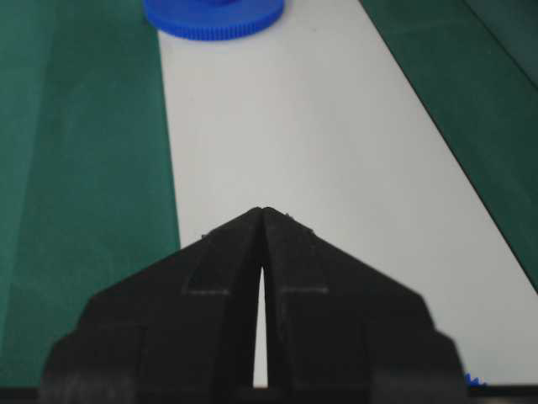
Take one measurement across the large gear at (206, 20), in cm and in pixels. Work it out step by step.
Physical size ≈ 12.8 cm
Edges: (148, 20), (276, 20)
Size in pixels = 276 - 148 = 128 px
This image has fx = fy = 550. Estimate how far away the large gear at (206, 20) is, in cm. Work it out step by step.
Distance from the camera = focal length · physical size / size in pixels = 550 · 12.8 / 128 = 55.0 cm
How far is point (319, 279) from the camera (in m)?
0.09
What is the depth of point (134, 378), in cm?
6.6
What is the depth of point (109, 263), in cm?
36.1
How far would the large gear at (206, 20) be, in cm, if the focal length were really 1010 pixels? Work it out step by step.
Distance from the camera = focal length · physical size / size in pixels = 1010 · 12.8 / 128 = 101.0 cm
